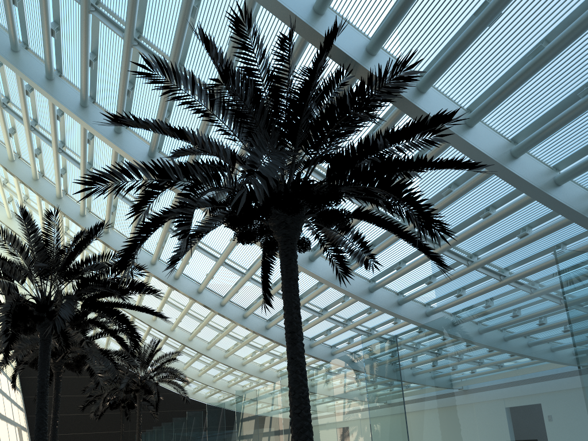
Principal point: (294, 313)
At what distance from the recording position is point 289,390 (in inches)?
247

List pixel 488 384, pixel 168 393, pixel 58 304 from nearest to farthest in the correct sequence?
pixel 488 384, pixel 58 304, pixel 168 393

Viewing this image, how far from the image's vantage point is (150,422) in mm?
34351

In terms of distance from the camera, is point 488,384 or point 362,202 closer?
point 488,384

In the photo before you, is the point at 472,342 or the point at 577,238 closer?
the point at 472,342

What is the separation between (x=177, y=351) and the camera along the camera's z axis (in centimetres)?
2661

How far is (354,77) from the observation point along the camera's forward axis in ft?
26.2

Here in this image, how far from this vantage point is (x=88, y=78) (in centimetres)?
1116

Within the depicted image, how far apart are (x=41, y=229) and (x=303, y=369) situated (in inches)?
732

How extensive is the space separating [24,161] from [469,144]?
610 inches

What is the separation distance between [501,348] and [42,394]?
9098 mm

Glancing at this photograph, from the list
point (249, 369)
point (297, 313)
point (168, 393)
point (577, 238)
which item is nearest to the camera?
point (297, 313)

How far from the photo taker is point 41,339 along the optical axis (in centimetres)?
1055

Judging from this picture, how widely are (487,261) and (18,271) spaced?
10.3 metres

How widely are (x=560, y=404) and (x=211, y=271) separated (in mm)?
13341

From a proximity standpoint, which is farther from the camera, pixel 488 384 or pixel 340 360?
pixel 340 360

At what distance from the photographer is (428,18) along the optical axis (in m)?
32.6

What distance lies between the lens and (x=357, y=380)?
7.24 m

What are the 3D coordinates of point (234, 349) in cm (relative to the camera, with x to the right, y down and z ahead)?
(-271, 166, 2281)

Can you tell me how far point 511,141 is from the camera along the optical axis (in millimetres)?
8356

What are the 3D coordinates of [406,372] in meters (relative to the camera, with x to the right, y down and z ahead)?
(1.38, 0.73, 6.14)

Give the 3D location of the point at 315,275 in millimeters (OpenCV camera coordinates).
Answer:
(574, -1021, 13340)

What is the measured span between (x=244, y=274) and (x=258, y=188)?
11134 mm
